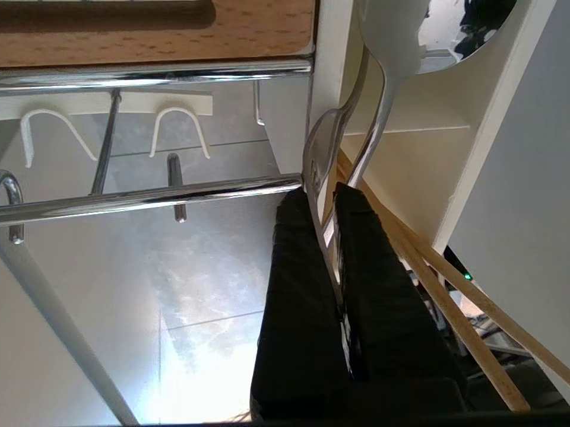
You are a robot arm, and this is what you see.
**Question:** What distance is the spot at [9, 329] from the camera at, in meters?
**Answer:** 0.342

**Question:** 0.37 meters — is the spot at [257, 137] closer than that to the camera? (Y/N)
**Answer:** N

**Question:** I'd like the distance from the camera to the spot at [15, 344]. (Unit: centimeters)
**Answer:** 34.8

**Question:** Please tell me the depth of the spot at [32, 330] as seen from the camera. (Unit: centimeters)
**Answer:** 38.1

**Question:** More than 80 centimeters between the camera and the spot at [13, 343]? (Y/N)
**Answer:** N

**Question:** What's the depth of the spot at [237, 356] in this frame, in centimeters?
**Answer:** 135.1

